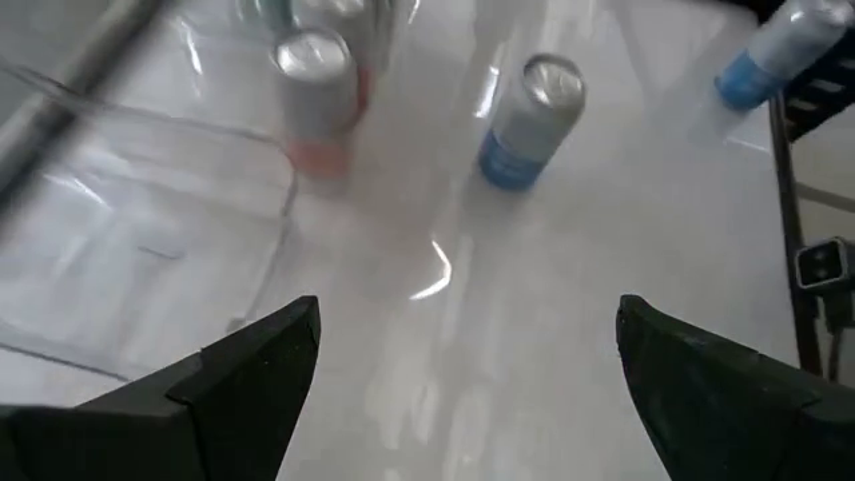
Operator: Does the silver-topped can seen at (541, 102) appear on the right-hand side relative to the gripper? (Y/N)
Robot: Y
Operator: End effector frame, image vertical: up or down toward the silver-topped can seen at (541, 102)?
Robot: up
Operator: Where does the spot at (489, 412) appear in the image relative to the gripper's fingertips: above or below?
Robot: below
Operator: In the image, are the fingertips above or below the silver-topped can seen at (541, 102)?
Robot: below
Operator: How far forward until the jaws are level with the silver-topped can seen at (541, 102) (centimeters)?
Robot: 25.1
